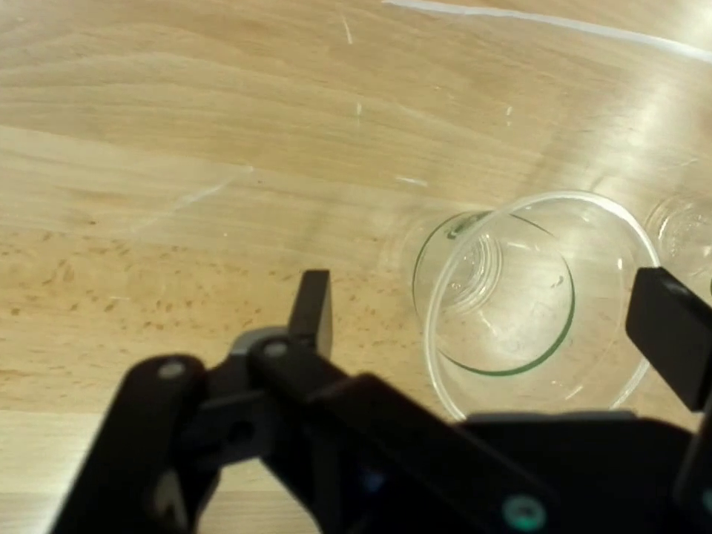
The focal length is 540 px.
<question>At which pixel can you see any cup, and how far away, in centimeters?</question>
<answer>x=512, y=326, 30.8 centimeters</answer>
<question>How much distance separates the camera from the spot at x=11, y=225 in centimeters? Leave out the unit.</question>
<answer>24.7</answer>
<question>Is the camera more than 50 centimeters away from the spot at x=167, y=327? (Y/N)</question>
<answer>N.</answer>
